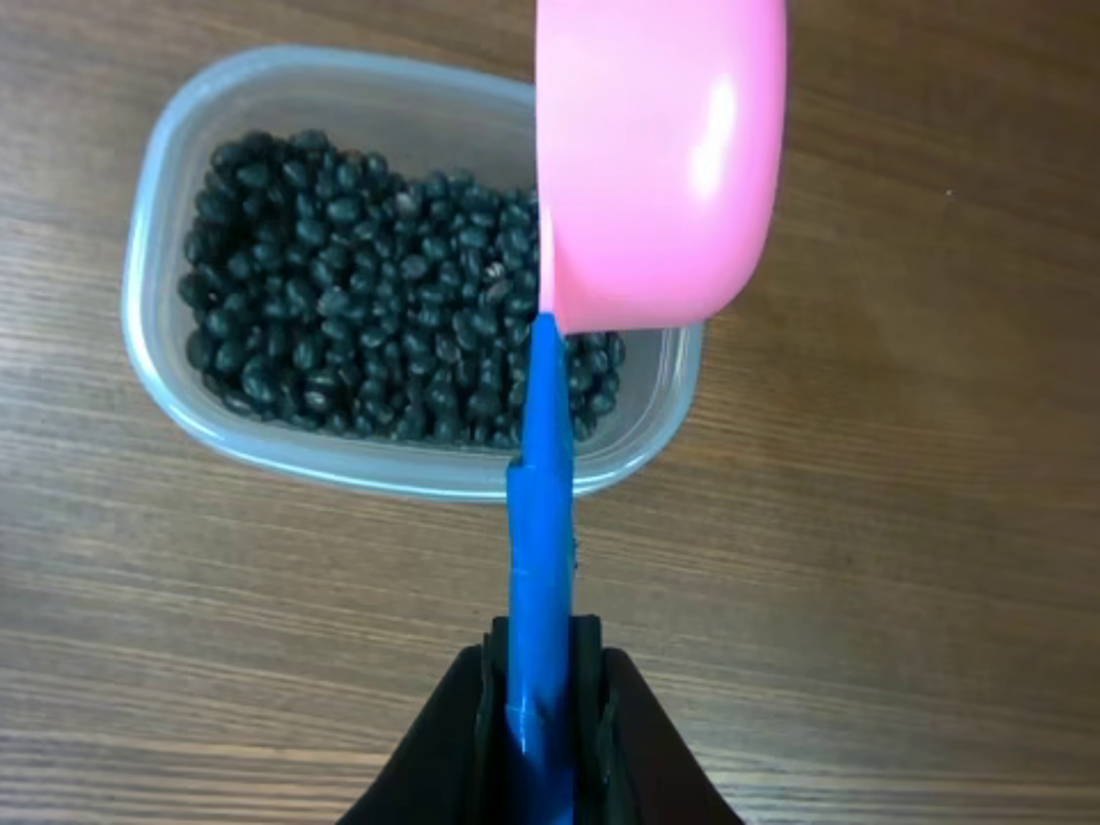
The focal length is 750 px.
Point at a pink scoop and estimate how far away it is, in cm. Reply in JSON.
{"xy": [658, 69], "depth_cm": 10.5}
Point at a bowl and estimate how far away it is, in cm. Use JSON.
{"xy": [445, 118], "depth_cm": 22.3}
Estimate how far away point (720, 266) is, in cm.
11.6
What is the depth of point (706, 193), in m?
0.109
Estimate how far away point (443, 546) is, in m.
0.275
